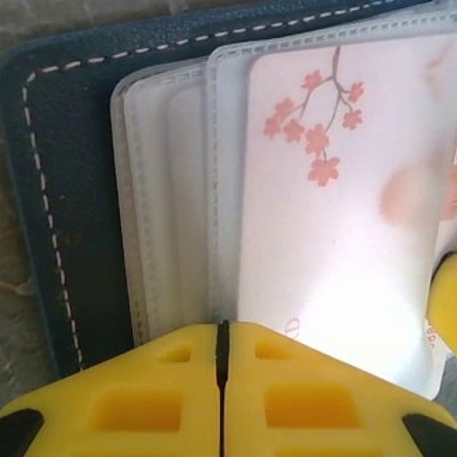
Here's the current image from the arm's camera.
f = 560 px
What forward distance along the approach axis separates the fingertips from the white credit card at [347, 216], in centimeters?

1.4

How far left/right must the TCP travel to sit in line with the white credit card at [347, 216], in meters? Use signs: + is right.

0.022

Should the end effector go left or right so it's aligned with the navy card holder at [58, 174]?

left

